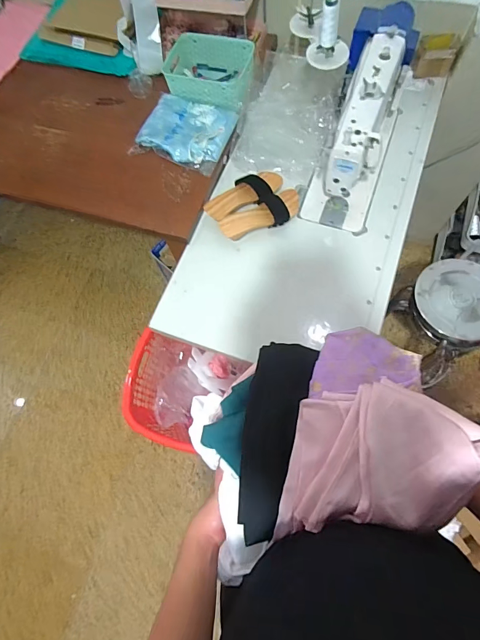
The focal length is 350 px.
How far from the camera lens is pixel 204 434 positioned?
0.51 m

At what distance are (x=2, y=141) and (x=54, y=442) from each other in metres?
1.19

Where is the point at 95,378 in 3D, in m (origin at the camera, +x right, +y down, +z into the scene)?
(-0.671, 0.273, 1.624)

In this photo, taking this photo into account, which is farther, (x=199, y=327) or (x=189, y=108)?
(x=189, y=108)

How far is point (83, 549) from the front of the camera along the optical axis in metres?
1.37

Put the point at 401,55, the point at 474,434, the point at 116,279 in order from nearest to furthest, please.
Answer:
the point at 474,434, the point at 401,55, the point at 116,279

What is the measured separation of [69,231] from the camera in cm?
189.3

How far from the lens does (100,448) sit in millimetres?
1507

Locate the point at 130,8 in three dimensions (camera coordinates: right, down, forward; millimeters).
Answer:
(-321, -917, 1027)

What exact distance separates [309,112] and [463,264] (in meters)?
0.64

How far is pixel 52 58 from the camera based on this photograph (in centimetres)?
121.5

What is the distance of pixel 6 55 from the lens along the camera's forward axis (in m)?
1.25

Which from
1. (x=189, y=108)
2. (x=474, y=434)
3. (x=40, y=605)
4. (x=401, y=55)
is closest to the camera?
(x=474, y=434)

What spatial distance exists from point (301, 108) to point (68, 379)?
57.79 inches

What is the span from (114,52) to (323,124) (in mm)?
759

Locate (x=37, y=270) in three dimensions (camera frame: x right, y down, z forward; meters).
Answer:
(-1.082, -0.265, 1.869)

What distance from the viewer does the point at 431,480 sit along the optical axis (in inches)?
15.68

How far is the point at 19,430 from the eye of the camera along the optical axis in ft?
5.19

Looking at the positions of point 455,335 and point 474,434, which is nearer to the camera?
point 474,434

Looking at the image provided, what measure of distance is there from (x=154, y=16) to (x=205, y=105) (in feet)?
0.96

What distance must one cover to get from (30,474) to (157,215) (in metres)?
1.26

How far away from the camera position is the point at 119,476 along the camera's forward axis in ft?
4.75

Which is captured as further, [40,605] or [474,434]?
[40,605]
